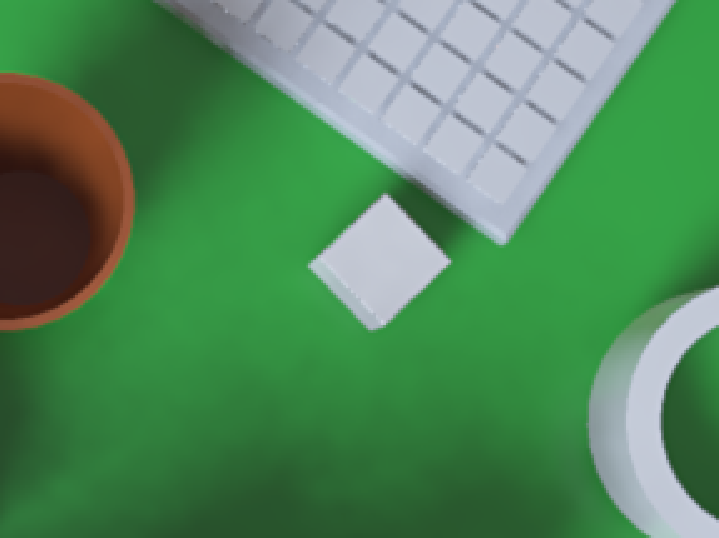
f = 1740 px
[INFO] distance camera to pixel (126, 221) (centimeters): 53
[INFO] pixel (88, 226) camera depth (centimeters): 63
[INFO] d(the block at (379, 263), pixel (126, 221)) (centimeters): 12
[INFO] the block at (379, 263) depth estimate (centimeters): 62
